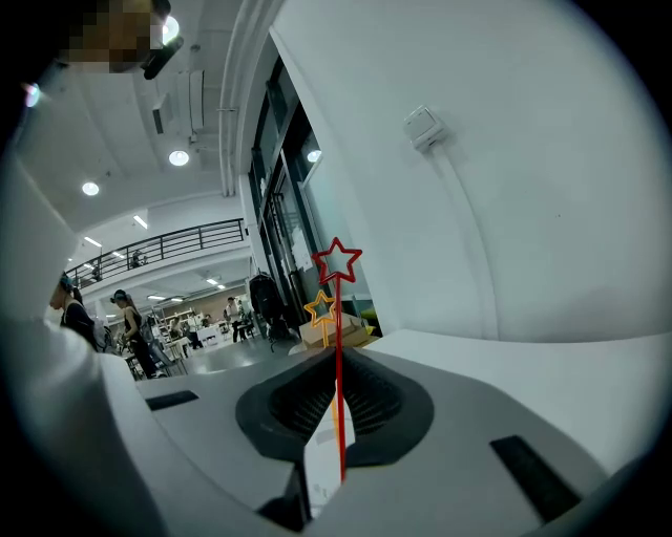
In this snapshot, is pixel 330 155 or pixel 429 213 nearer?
pixel 429 213

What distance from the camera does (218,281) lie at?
391.2cm

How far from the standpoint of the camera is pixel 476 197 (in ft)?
0.81

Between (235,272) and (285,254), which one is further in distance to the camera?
(235,272)

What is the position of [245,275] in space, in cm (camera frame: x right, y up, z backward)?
(-270.9, -14.0, -419.7)

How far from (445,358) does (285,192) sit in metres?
2.32

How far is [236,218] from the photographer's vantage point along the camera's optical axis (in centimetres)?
404.7

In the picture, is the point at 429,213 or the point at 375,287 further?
the point at 375,287

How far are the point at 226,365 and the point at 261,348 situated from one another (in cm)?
75.7

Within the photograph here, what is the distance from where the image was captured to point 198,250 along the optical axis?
346.7 centimetres

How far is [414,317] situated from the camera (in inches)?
17.35

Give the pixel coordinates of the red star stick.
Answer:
[339, 346]

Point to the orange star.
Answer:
(319, 308)

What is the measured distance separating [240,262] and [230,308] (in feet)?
4.36

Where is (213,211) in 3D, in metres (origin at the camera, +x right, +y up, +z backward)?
(-3.626, 1.724, -3.731)

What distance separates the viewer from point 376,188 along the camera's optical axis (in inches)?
17.54

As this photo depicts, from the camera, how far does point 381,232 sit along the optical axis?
1.549 ft

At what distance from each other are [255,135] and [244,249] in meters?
2.92

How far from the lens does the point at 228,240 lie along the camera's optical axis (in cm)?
389.5
